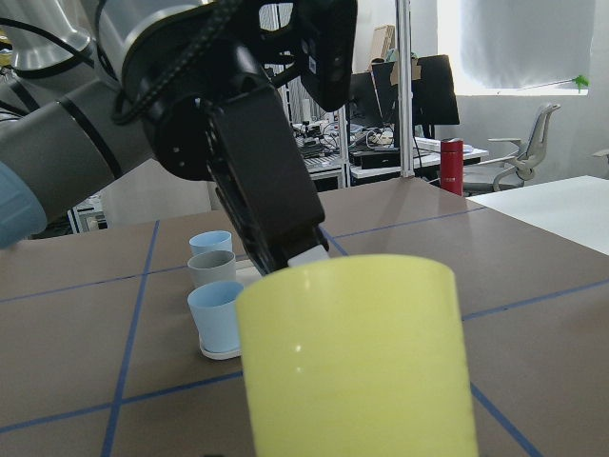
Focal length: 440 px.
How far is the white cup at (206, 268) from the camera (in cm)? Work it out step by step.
True size ~ 7.2 cm
Endpoints: (189, 272), (235, 263)
Size in pixels = sqrt((235 - 189)**2 + (272 - 263)**2) = 47 px
Distance from the camera = focal length * true size / size in pixels = 440 * 7.2 / 47 = 67.4 cm
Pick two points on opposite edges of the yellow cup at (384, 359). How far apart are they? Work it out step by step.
True size ~ 8.6 cm
Endpoints: (245, 375), (464, 350)
Size in pixels = sqrt((464 - 245)**2 + (375 - 350)**2) = 220 px
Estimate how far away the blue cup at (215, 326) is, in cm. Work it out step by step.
True size ~ 9.5 cm
Endpoints: (215, 282), (215, 352)
Size in pixels = 352 - 282 = 70 px
Distance from the camera = focal length * true size / size in pixels = 440 * 9.5 / 70 = 59.7 cm
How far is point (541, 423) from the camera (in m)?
0.43
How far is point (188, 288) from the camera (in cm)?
82.2
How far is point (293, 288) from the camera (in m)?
0.16
